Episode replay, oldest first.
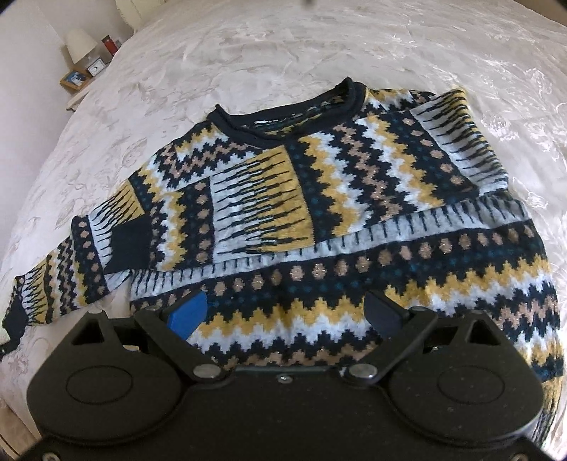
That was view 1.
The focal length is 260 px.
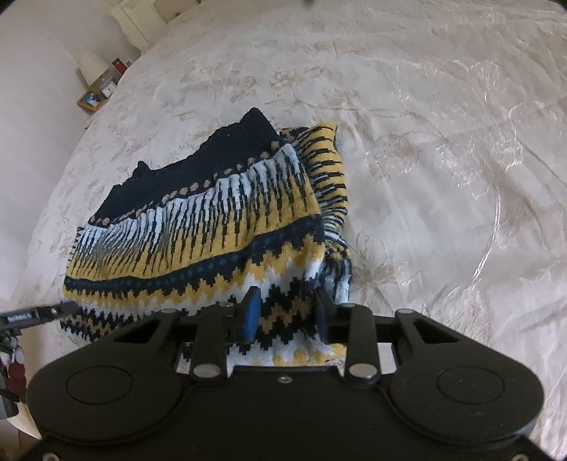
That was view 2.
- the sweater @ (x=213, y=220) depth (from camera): 23 cm
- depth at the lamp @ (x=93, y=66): 109 cm
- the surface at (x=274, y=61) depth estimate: 38 cm
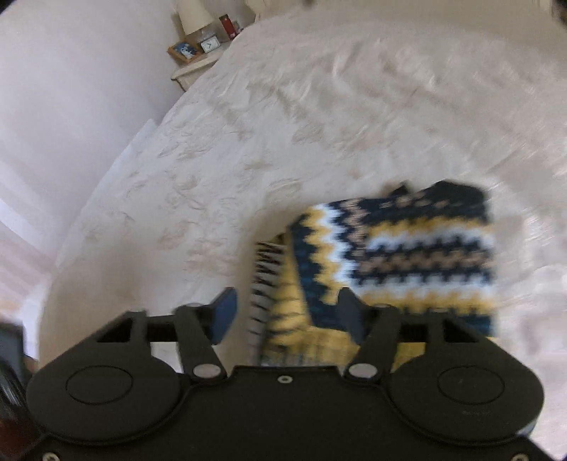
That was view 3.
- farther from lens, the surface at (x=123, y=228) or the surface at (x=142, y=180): the surface at (x=142, y=180)
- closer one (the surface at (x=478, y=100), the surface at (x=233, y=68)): the surface at (x=478, y=100)
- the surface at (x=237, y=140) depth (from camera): 42 cm
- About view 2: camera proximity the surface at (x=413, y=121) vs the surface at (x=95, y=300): the surface at (x=413, y=121)
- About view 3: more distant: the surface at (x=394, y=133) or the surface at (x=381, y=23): the surface at (x=381, y=23)
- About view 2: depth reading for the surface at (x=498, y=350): 11 cm
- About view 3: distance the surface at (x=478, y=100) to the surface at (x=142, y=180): 61 cm
